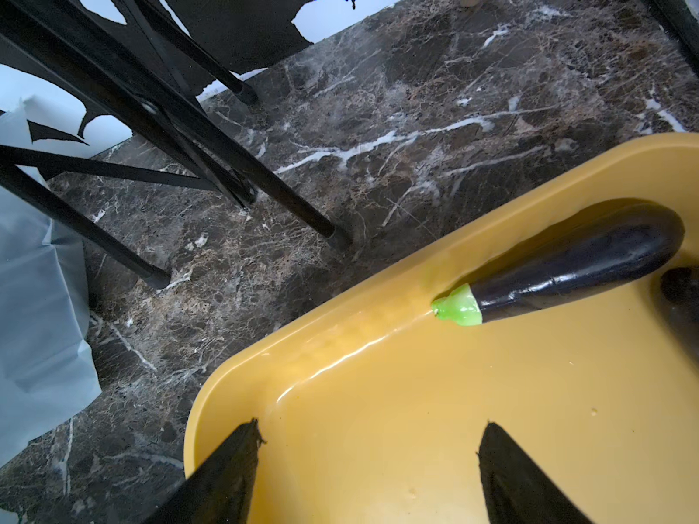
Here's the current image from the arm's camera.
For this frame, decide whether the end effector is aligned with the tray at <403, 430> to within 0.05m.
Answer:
no
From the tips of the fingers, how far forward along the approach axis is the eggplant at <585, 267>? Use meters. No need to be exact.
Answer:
0.10m
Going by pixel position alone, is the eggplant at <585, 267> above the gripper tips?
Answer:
yes
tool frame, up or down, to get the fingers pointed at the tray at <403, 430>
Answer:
down
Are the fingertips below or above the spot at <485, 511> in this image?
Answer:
above
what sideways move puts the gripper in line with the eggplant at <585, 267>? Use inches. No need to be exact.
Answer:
5in to the right
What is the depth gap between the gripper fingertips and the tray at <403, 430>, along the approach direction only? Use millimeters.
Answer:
85mm
